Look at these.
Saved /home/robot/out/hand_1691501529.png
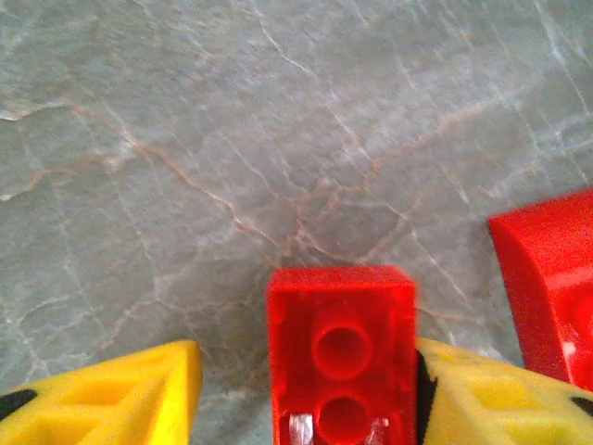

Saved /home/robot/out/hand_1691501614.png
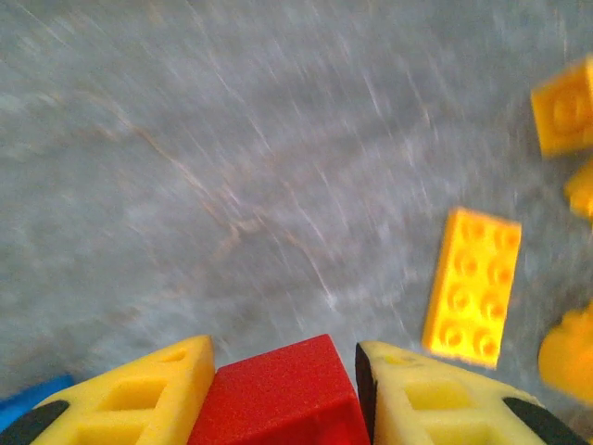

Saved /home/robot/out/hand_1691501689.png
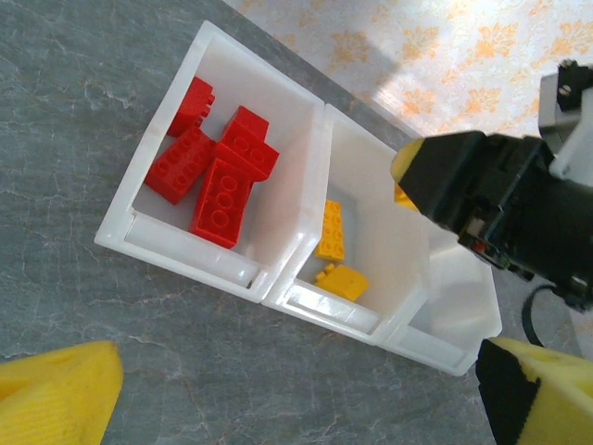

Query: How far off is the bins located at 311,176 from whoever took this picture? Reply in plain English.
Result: The bins located at 311,176 is at a depth of 27.9 cm.
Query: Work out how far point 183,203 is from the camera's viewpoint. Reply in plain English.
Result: From the viewpoint of this photo, point 183,203 is 29.1 cm away.
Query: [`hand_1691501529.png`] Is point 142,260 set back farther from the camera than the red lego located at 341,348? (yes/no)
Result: Yes
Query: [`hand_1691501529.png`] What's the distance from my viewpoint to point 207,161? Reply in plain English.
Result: Looking through the camera, point 207,161 is about 9.9 cm away.
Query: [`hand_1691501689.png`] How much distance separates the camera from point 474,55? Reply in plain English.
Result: The estimated depth of point 474,55 from the camera is 49.2 cm.
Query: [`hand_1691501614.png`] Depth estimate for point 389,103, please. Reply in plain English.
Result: From where the picture was taken, point 389,103 is about 17.3 cm away.
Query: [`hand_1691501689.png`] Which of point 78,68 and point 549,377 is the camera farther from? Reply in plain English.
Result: Comparing point 549,377 and point 78,68, the more distant object is point 78,68.
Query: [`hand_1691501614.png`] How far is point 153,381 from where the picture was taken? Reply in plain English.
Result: Point 153,381 is at a depth of 7.1 cm.
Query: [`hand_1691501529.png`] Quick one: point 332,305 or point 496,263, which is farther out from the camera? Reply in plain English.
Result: Of point 496,263 and point 332,305, the more distant from the viewpoint is point 496,263.
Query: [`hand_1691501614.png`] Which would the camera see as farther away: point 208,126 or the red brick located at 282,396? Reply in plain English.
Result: Between point 208,126 and the red brick located at 282,396, the one lying at greater depth is point 208,126.
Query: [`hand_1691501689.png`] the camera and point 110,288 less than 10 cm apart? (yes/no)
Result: No
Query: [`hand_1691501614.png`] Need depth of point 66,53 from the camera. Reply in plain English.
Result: The depth of point 66,53 is 15.9 cm.
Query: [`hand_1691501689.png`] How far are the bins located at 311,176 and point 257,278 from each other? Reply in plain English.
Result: As the crow flies, the bins located at 311,176 to point 257,278 is 8.6 cm.
